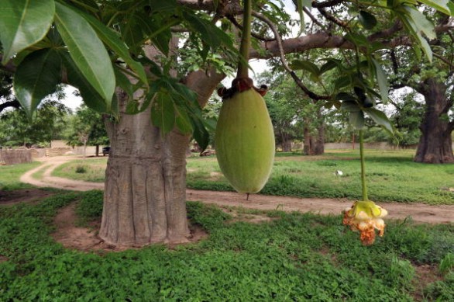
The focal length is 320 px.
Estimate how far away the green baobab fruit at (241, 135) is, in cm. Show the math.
Edges: (237, 92), (254, 193)
Actual size ≈ 17.4 cm
Size in the image = sqrt((254 - 237)^2 + (193 - 92)^2) = 102 px
Depth = focal length * actual size / size in the image = 320 * 17.4 / 102 = 54.6 cm
